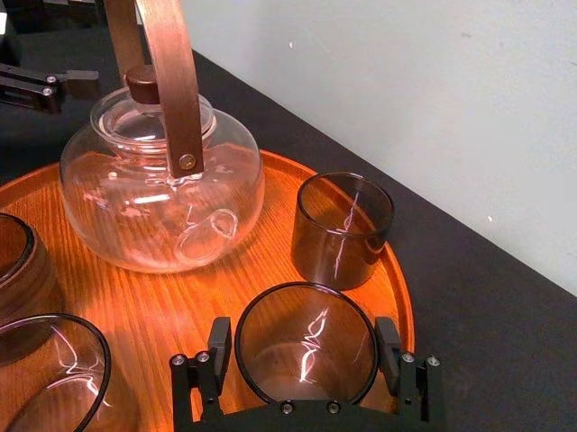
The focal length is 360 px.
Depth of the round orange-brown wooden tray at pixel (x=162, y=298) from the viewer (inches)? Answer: 9.4 in
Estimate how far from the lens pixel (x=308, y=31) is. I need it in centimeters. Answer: 40.7 cm
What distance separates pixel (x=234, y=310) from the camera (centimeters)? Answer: 23.8 cm
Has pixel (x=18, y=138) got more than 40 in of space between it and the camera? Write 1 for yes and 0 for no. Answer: 0
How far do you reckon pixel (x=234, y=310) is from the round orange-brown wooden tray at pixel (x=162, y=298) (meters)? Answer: 0.050 m
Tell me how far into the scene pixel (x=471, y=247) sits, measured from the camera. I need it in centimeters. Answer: 30.9 cm
